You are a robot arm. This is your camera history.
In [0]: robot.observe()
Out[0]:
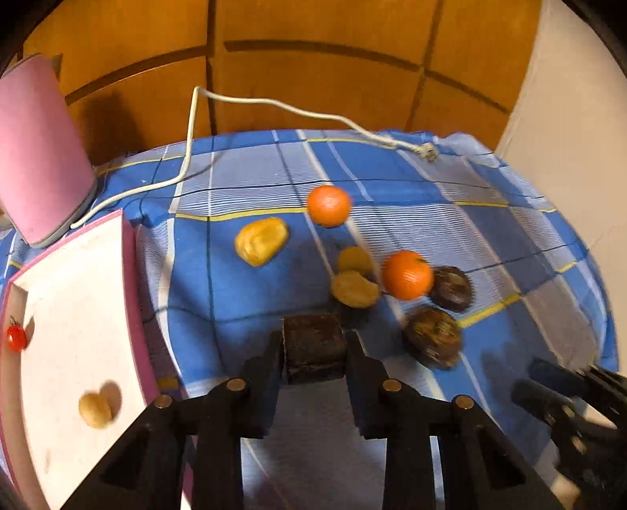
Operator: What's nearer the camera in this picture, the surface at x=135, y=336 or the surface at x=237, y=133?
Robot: surface at x=135, y=336
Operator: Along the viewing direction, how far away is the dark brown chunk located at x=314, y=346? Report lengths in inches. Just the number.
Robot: 4.0
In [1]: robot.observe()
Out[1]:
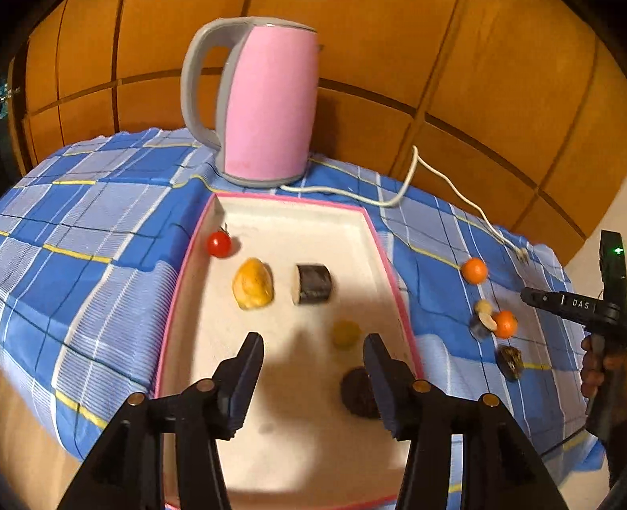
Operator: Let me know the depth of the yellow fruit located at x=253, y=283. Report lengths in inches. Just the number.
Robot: 7.6
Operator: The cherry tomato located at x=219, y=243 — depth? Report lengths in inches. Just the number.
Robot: 8.7
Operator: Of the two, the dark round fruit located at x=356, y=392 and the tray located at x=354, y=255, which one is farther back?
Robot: tray
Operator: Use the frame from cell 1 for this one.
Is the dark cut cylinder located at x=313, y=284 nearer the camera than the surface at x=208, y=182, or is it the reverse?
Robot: dark cut cylinder located at x=313, y=284
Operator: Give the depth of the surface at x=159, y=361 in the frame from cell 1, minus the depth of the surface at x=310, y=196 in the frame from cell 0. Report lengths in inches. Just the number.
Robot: -3.3
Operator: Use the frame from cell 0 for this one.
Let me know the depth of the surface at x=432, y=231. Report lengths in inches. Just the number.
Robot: 9.8
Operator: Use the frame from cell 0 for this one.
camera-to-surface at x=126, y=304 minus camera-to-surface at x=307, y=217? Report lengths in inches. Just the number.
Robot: -4.7
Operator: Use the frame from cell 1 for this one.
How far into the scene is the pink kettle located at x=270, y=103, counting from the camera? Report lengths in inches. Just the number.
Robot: 10.1
